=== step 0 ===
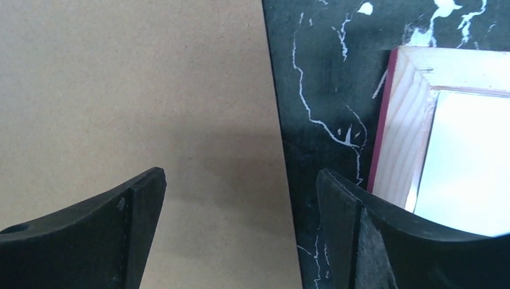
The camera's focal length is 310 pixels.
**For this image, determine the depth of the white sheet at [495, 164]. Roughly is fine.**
About 0.13 metres from the camera.

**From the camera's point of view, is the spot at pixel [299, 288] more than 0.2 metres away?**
No

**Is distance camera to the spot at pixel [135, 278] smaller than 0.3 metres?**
Yes

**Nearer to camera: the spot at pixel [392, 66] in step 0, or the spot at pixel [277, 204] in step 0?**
It's the spot at pixel [392, 66] in step 0.

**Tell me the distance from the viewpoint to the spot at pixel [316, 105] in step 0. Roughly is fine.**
0.15 metres, roughly.

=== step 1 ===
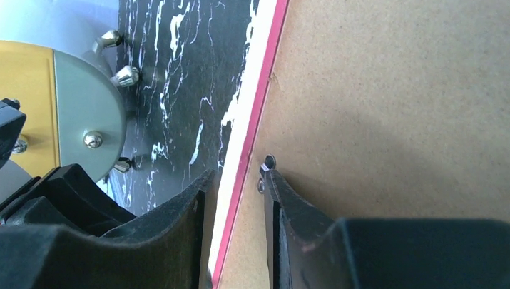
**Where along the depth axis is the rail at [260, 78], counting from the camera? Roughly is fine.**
Close to 0.16 metres.

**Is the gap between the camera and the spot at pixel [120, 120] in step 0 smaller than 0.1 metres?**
No

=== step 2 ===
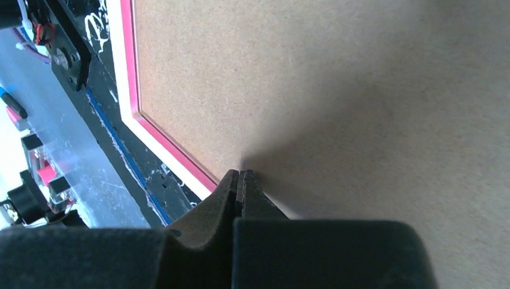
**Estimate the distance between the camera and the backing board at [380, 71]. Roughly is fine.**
0.09 metres.

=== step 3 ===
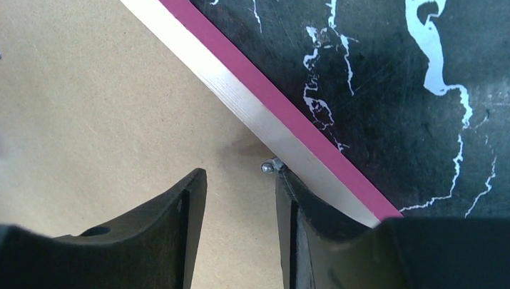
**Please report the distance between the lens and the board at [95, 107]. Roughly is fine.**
About 0.19 metres from the camera.

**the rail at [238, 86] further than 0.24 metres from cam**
No

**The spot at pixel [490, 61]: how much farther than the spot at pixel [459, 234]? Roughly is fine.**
Roughly 0.07 metres farther from the camera.

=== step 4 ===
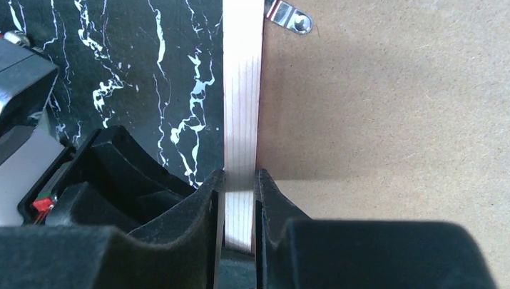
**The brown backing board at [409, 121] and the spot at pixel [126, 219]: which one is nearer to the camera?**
Should be the spot at pixel [126, 219].

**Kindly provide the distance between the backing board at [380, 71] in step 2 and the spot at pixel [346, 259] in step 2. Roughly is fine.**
That's roughly 0.07 metres.

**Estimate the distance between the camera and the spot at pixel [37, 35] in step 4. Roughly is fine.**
Close to 0.34 metres.

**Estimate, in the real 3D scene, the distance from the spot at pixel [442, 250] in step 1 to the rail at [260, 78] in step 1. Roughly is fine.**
Roughly 0.13 metres.

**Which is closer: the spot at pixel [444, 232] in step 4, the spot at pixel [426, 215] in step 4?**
I'd say the spot at pixel [444, 232] in step 4.

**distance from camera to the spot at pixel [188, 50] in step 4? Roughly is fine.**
Looks like 0.28 metres.

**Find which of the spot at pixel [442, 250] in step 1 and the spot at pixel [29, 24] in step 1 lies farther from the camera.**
My answer is the spot at pixel [29, 24] in step 1.

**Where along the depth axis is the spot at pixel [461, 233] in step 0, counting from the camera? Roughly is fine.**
It's roughly 0.07 metres from the lens.

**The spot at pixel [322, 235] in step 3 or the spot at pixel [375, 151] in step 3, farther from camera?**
The more distant is the spot at pixel [375, 151] in step 3.

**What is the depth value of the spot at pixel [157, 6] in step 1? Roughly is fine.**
Somewhere near 0.32 metres.

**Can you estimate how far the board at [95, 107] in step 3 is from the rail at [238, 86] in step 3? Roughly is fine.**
approx 0.10 metres

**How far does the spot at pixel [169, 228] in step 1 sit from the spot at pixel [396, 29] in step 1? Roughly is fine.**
Somewhere around 0.09 metres.

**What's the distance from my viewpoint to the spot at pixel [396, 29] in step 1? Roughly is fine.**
Around 0.10 metres.

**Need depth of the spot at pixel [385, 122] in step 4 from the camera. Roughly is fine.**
It's about 0.23 metres away.

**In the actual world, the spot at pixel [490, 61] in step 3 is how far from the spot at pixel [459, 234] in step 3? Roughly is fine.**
Approximately 0.10 metres.

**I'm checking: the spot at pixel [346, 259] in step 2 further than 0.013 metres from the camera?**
Yes

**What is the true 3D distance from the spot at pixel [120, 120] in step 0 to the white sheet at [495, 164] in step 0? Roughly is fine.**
Estimated: 0.19 metres.

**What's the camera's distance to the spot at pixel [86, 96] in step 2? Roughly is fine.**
Looks like 0.30 metres.

